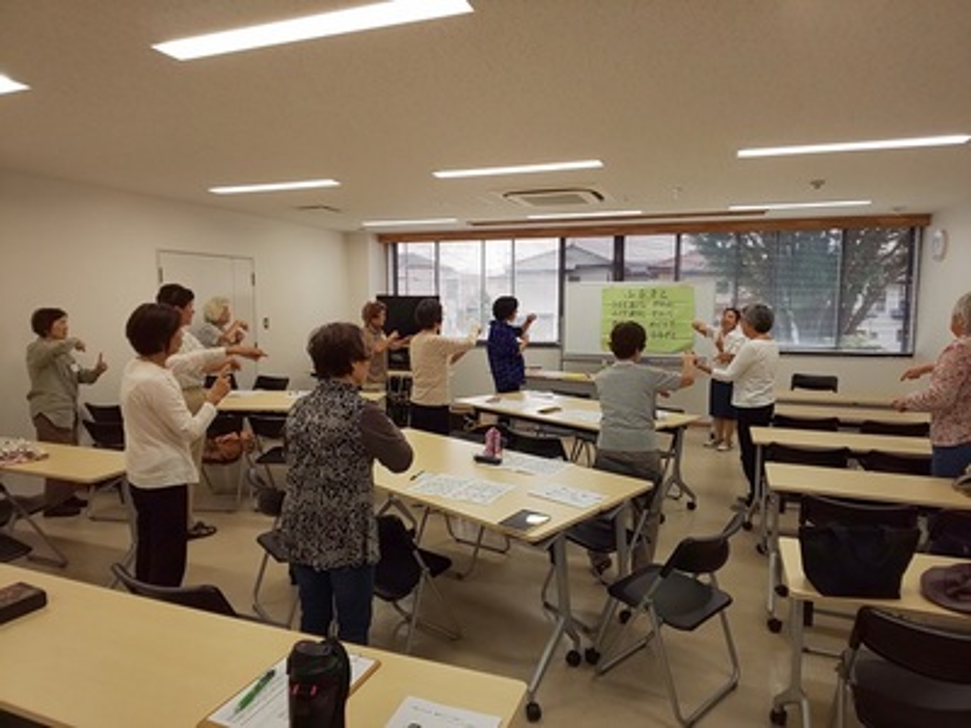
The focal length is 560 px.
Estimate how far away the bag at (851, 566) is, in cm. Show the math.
Opposite edges: (798, 543), (916, 548)
True size ~ 38.7 cm
Size in pixels = sqrt((916 - 798)**2 + (548 - 543)**2) = 118 px
Depth = focal length * true size / size in pixels = 560 * 38.7 / 118 = 183.7 cm
